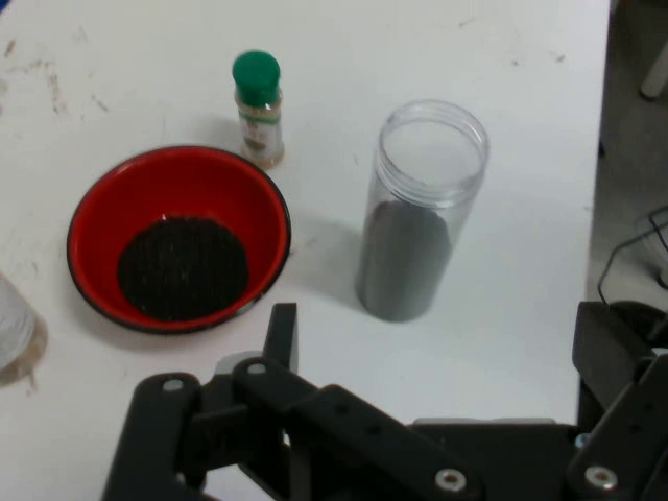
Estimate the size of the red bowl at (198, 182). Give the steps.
True size ~ 15.1 cm
Edges: (68, 239), (289, 239)
Size in pixels = 289 - 68 = 221 px
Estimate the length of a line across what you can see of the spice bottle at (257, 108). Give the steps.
True size ~ 3.3 cm
Edges: (239, 110), (280, 107)
Size in pixels = sqrt((280 - 239)**2 + (110 - 107)**2) = 41 px
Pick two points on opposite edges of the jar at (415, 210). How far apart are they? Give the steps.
True size ~ 6.0 cm
Edges: (368, 200), (464, 222)
Size in pixels = sqrt((464 - 368)**2 + (222 - 200)**2) = 98 px
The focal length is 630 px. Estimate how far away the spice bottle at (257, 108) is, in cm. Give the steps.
Distance from the camera = focal length * true size / size in pixels = 630 * 3.3 / 41 = 50.7 cm
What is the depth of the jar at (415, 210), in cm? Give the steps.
Distance from the camera = focal length * true size / size in pixels = 630 * 6.0 / 98 = 38.6 cm
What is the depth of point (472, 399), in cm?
46.6
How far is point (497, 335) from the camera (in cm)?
49.3
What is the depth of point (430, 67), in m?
0.64
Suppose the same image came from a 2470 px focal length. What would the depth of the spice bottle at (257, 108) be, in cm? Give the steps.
Distance from the camera = focal length * true size / size in pixels = 2470 * 3.3 / 41 = 198.8 cm
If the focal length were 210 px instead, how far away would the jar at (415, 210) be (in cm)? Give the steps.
Distance from the camera = focal length * true size / size in pixels = 210 * 6.0 / 98 = 12.9 cm
